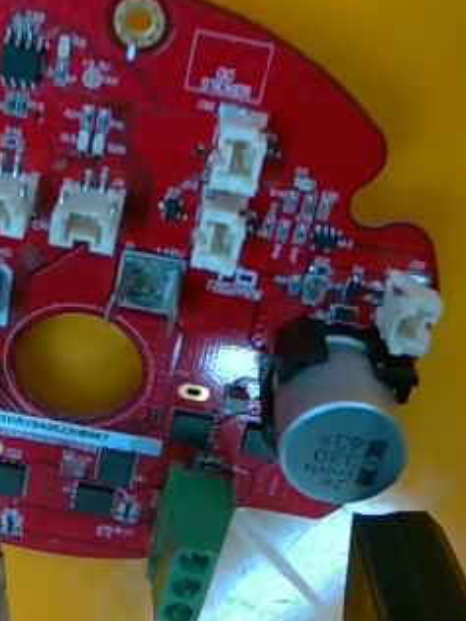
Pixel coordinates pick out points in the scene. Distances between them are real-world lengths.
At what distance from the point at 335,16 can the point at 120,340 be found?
0.055 metres

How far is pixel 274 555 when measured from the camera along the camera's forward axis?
135 millimetres

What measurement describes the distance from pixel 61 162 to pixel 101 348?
0.031m

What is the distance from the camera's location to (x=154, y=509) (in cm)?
12.6

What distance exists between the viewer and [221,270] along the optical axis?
0.312 feet

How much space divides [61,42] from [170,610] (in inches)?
3.17

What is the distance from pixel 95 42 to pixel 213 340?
0.145 feet

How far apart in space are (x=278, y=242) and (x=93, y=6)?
3.8 centimetres

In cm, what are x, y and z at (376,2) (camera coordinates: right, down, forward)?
(2.0, -4.1, 10.0)

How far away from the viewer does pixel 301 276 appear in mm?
105

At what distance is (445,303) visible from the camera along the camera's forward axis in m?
0.118

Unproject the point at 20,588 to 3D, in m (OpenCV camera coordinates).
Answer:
(-0.036, 0.046, 0.136)

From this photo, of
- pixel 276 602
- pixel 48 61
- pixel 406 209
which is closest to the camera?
pixel 48 61

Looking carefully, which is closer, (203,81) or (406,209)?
(203,81)

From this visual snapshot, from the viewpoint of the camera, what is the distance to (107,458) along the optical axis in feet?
0.394

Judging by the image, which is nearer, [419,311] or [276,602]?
[419,311]

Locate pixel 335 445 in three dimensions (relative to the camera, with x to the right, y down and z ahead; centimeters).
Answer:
(1.2, 1.6, 9.8)

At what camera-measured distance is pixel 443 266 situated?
11.5 cm

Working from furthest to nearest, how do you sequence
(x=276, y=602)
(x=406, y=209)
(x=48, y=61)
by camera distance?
(x=276, y=602) > (x=406, y=209) > (x=48, y=61)

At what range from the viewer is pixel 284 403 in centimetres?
10.2

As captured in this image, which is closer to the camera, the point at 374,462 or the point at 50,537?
the point at 374,462

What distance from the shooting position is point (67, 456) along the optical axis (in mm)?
120
